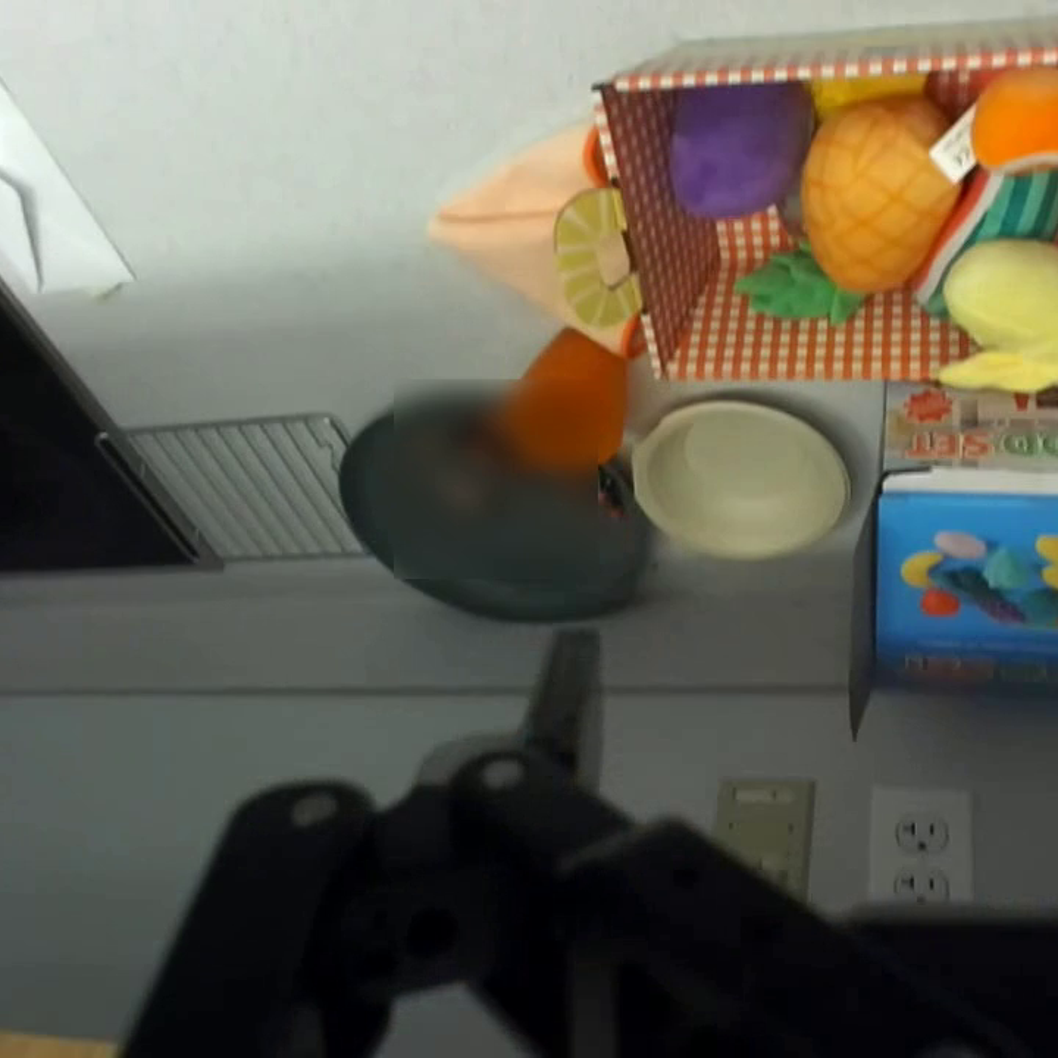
The cream bowl or the purple plush, farther from camera? Tell me briefly.
The cream bowl.
To pick up the orange cup, how wide is it across? No need to be exact. Tell me briefly.
8cm, roughly.
Would you say the checkered basket or the pineapple is farther from the camera? Tell me briefly.
The checkered basket, I'd say.
Distance from the orange cup at (569, 403) to the cream bowl at (744, 487)? No need to be exact. Tell me briefly.
approx 18cm
What's the pineapple's width? No need to be exact. Tell me briefly.
Probably around 8cm.
